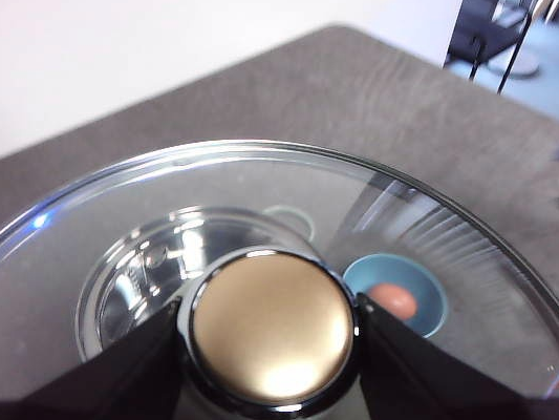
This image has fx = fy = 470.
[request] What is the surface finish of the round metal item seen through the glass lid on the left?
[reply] Smooth and shiny
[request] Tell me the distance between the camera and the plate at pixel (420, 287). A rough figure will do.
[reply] Somewhere near 0.58m.
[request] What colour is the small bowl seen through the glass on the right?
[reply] Blue
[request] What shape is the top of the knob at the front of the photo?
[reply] The top of the knob is round.
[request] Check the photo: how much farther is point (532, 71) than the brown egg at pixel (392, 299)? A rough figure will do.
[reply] About 2.06m.
